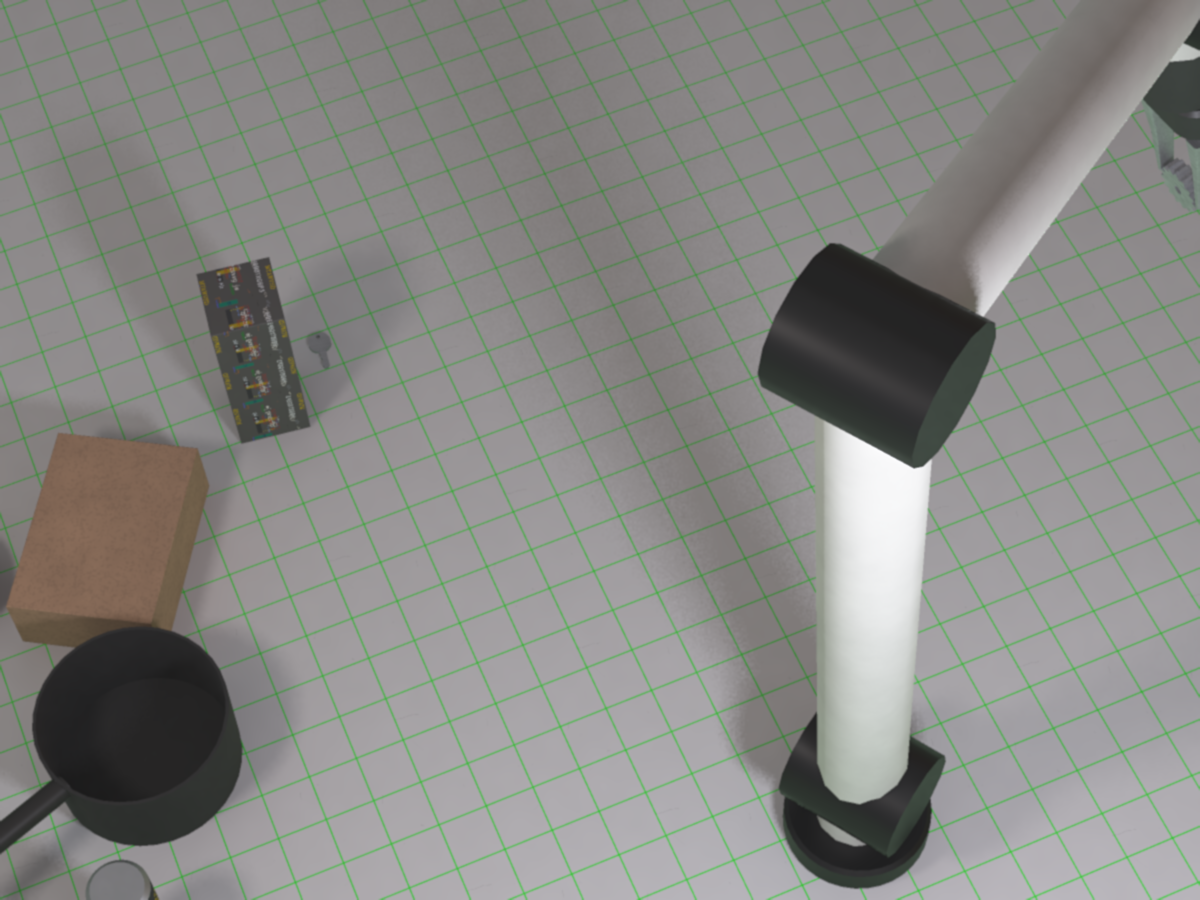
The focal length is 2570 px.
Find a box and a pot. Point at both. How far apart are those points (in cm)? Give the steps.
Box: at (253, 349), depth ≈ 233.6 cm
Pot: at (133, 739), depth ≈ 229.7 cm
Difference in the image plane ≈ 36.5 cm
Depth difference = 233.6 − 229.7 = 3.9 cm
Total distance = √(difference in the image plane² + depth difference²) = √(36.5² + 3.9²) = 36.7 cm
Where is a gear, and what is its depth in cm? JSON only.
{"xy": [1180, 183], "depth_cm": 210.5}
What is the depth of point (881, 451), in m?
1.50
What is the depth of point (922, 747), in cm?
213.2
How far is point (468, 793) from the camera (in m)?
2.27
